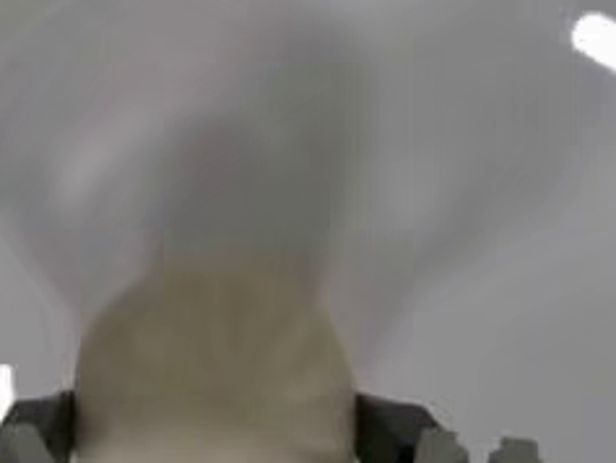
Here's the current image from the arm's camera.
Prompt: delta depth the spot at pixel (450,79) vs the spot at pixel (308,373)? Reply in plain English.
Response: I'd say 4.3 cm.

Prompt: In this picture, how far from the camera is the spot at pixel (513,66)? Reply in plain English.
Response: It's roughly 27.7 cm from the lens.

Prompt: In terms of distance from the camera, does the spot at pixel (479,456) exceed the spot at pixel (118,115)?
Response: yes

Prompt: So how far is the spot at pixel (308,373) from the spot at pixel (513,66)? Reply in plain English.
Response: 11.7 cm

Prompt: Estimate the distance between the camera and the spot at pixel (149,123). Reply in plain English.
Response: 25.9 cm from the camera.

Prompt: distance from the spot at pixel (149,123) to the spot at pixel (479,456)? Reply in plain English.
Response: It's about 15.2 cm.

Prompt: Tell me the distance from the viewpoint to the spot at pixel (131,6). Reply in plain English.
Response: Looks like 24.5 cm.

